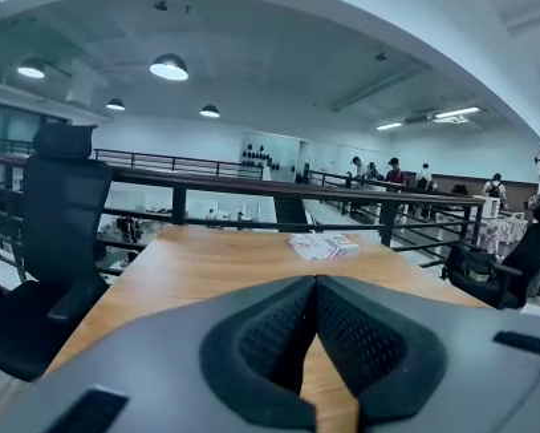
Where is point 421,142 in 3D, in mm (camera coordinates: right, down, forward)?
(4719, -2221, 4881)

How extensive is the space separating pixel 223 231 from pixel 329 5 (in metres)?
1.591

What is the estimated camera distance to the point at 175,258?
69.1cm

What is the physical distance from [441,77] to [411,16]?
3.641m

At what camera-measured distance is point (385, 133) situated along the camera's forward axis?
18.415ft

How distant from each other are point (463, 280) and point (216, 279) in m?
1.726

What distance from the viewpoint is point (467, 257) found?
3.788 feet

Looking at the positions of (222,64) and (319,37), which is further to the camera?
(222,64)

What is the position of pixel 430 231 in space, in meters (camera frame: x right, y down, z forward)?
(2.385, 0.328, 2.465)

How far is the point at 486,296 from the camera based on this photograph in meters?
0.938

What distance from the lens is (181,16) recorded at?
2662mm

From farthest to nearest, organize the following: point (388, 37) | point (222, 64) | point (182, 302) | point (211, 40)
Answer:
point (222, 64) > point (211, 40) > point (388, 37) > point (182, 302)

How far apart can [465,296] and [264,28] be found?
4.703 m

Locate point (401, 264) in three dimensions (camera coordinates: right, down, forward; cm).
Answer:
(52.6, 22.1, 72.0)

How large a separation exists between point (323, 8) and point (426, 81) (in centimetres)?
436.3

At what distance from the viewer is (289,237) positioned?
3.256 ft

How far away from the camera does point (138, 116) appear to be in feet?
19.065

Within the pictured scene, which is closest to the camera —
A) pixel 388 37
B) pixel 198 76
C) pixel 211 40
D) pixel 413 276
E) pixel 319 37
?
pixel 413 276

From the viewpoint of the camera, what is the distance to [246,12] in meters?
2.529

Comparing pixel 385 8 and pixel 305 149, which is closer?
pixel 385 8

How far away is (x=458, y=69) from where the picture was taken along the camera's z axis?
1.020m

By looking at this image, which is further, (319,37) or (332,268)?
(319,37)

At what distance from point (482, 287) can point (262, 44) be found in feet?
17.579
